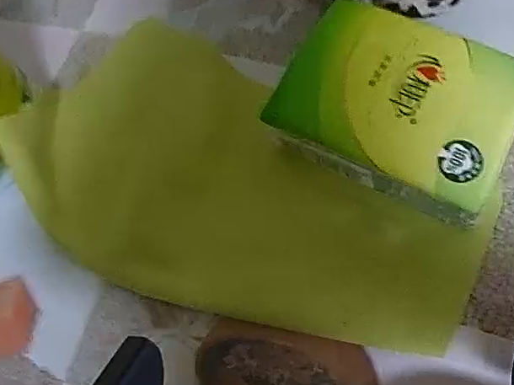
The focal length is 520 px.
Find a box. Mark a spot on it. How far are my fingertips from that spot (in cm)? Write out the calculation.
Where the fingertips would meet: at (337, 342), depth ≈ 12.9 cm
Box: at (409, 106), depth ≈ 12.8 cm
Forward = object depth − fingertip depth = 12.8 − 12.9 = -0.1 cm
Right of the fingertips ≈ 1.8 cm
Down from the fingertips ≈ -6.0 cm
Straight-line distance = √(forward² + right² + down²) = √((-0.1)² + 1.8² + (-6.0)²) = 6.3 cm
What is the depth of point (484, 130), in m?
0.12
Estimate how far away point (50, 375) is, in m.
0.15
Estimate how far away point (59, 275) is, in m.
0.16
